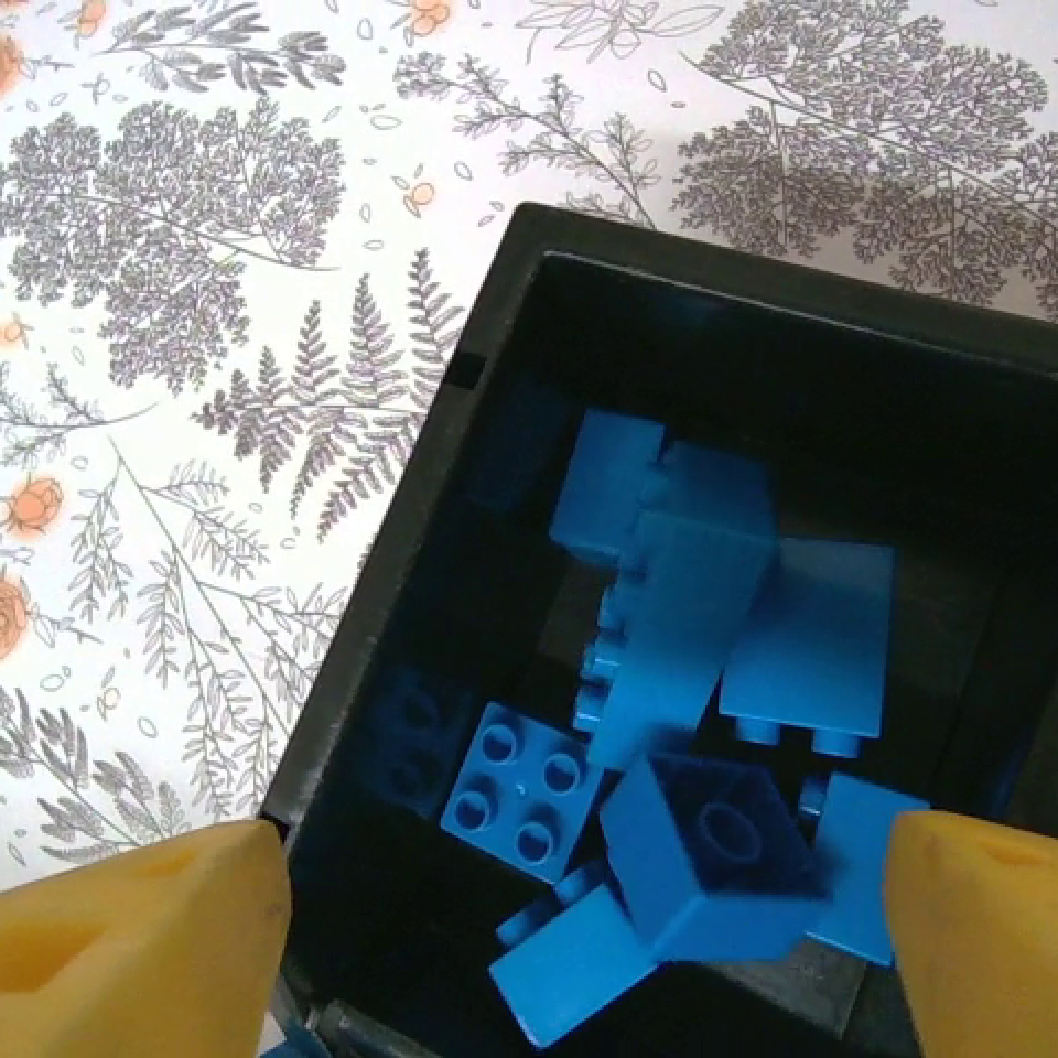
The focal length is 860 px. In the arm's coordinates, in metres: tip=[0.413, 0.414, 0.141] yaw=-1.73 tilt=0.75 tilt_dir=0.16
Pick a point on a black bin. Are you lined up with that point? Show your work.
Black bin: at (834, 309)
Where the gripper would land if lowered straight down: (689, 817)
Gap right in the image: about 0.034 m
Gap up in the image: about 0.081 m
Image right, in the arm's axes = (cos(yaw), sin(yaw)) = (cos(-1.73), sin(-1.73)) = (-0.159, -0.987)
Image up, in the arm's axes = (-sin(yaw), cos(yaw)) = (0.987, -0.159)
Move = gap right * image right + gap up * image up = 0.034 * (-0.159, -0.987) + 0.081 * (0.987, -0.159) = (0.075, -0.046) m
New position = tip + move = (0.413, 0.414) + (0.075, -0.046) = (0.488, 0.368) m
Distance to move = sqrt(0.075^2 + (-0.046)^2) = 0.088 m
Lined up (within 0.02 m)? 0.088 >= 0.02, so no
